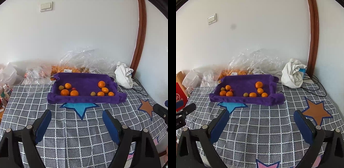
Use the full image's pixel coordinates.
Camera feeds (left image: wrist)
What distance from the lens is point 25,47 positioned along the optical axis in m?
0.447

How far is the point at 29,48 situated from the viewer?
461mm

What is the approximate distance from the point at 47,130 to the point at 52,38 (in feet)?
1.847

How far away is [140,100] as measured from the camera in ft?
1.339

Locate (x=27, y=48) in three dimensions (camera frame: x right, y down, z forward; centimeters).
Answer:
(-42.4, -29.0, 45.5)

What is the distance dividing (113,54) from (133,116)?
20.42 inches

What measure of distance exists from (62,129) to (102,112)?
0.182m

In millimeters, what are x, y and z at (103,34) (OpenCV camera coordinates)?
(160, -383, 517)

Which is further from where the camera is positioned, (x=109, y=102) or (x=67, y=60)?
(x=67, y=60)

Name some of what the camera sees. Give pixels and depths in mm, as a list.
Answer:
- green fruit (92,93): 391 mm
- purple cloth tray (86,99): 355 mm

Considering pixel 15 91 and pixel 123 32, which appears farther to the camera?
pixel 123 32

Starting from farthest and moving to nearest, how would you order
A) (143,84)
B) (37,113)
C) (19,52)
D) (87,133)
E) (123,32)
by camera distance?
(143,84) > (123,32) > (19,52) > (37,113) > (87,133)

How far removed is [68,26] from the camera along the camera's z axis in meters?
0.442

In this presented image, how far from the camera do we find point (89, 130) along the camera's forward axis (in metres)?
0.256

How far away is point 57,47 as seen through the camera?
51.9cm

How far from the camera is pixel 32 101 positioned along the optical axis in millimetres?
322

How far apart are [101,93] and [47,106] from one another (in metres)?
0.262

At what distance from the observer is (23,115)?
248mm
